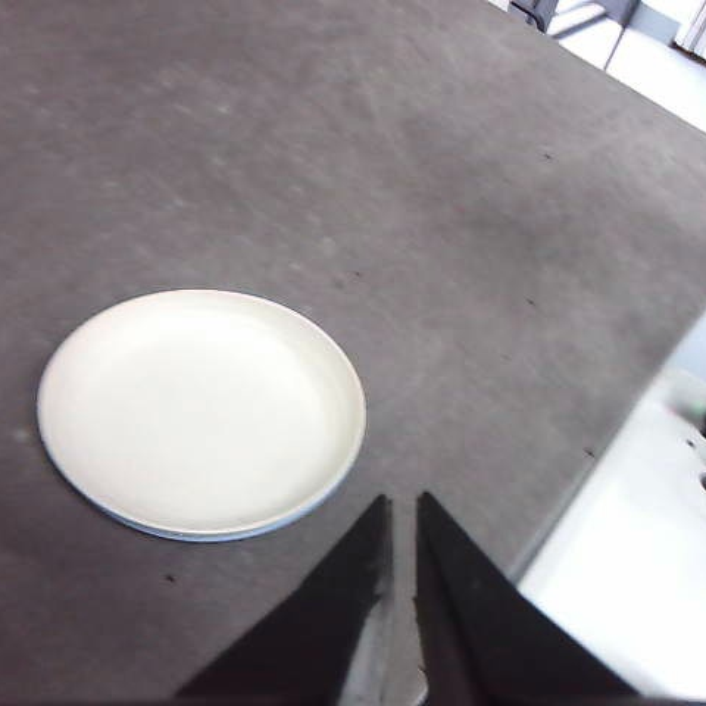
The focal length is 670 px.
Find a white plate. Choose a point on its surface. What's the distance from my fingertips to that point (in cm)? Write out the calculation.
Where the fingertips would meet: at (410, 514), depth ≈ 12.3 cm
White plate: at (203, 411), depth ≈ 46.9 cm
Forward = object depth - fingertip depth = 46.9 - 12.3 = 34.6 cm
Right of the fingertips ≈ -14.2 cm
Down from the fingertips ≈ 1.1 cm
Distance = √(forward² + right² + down²) = √(34.6² + (-14.2)² + 1.1²) = 37.4 cm
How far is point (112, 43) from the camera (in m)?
0.727
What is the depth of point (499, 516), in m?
0.478
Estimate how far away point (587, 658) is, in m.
0.071
